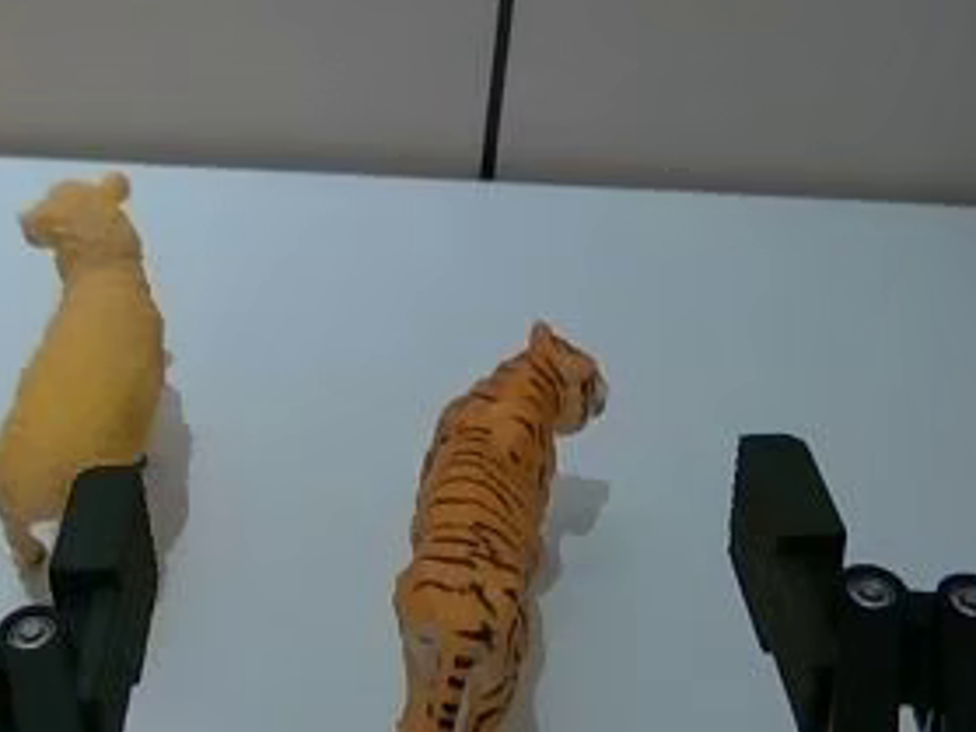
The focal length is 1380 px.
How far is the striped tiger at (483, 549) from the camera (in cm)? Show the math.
True size ≈ 2.6 cm
Endpoints: (411, 530), (543, 566)
Size in pixels = √((543 - 411)² + (566 - 530)²) = 137 px
Distance from the camera = focal length × true size / size in pixels = 1380 × 2.6 / 137 = 26.2 cm
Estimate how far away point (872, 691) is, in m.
0.15
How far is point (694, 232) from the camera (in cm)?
42.6
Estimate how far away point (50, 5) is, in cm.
40.9
